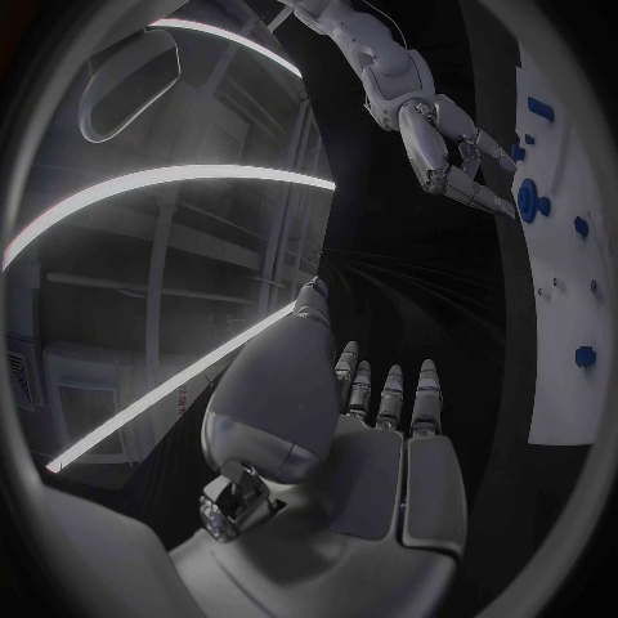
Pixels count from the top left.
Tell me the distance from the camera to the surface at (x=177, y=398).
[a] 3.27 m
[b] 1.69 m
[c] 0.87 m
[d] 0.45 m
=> b
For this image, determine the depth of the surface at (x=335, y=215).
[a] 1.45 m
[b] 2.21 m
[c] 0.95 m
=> a
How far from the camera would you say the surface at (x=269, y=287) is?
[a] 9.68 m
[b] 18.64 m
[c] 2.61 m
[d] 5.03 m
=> c
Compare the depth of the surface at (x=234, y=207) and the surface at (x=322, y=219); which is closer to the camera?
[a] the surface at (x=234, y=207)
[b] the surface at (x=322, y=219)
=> a
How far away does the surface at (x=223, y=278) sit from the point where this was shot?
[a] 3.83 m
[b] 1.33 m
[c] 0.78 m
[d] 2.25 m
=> d
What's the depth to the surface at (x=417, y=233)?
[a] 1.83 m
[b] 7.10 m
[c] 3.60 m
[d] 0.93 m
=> d
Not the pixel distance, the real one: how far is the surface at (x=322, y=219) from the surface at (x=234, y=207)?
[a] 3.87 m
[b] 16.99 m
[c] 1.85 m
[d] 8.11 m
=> c
